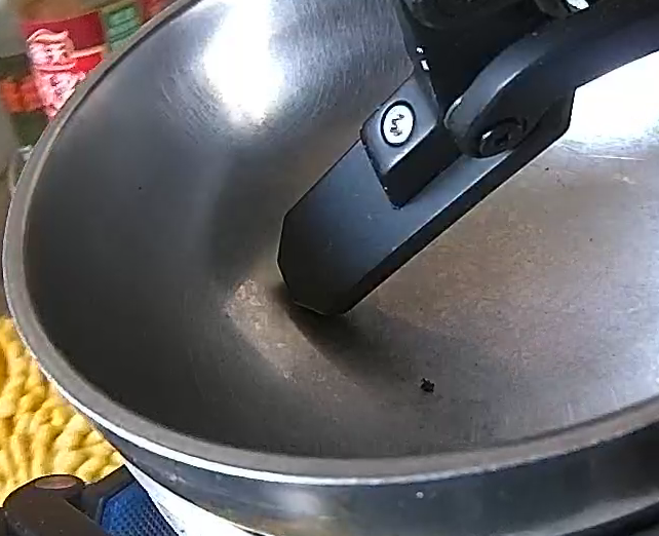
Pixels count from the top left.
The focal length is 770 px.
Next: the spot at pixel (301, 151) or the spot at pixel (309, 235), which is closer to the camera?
The spot at pixel (309, 235)
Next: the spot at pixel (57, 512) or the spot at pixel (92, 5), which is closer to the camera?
The spot at pixel (57, 512)
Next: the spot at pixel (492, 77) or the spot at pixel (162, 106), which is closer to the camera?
The spot at pixel (492, 77)
